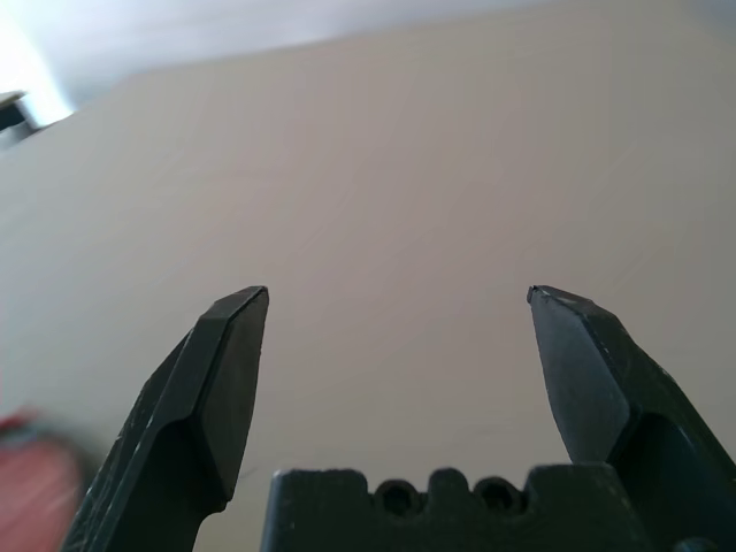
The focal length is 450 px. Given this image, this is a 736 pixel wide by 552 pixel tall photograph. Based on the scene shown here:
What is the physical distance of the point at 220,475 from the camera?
0.085 metres

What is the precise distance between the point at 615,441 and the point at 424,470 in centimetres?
16.1

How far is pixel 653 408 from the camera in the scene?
0.249 ft

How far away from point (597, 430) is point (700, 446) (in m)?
0.019

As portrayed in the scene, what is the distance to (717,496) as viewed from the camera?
0.216 ft

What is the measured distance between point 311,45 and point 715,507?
1.159 metres

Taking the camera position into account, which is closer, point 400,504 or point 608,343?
point 400,504

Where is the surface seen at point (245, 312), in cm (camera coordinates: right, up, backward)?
(-2.8, -0.9, -10.7)

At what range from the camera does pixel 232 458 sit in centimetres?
9.3

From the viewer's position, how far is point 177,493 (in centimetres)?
7.7

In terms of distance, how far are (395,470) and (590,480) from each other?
183 millimetres

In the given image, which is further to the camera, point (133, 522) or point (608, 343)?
point (608, 343)

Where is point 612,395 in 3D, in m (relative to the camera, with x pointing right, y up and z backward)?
(0.046, -0.022, -0.083)

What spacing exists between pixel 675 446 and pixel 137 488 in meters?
0.085

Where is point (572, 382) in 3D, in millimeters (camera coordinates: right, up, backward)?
(47, -24, -101)

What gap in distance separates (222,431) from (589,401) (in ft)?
0.243

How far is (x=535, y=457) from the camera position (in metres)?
0.217

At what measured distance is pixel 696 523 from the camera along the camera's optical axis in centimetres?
6.8

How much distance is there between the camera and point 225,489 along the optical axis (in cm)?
8.8

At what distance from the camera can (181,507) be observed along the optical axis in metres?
0.078
